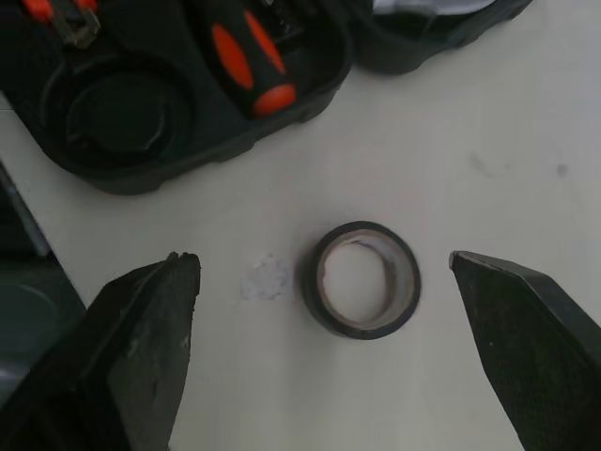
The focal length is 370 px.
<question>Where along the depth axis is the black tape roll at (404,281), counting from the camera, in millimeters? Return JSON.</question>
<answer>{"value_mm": 170}</answer>
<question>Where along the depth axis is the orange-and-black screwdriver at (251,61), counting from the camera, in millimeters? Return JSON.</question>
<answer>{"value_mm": 164}</answer>
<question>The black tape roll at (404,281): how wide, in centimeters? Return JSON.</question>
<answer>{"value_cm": 5.1}</answer>
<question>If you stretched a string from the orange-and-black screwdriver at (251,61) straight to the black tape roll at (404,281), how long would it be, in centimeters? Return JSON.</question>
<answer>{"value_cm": 12.1}</answer>
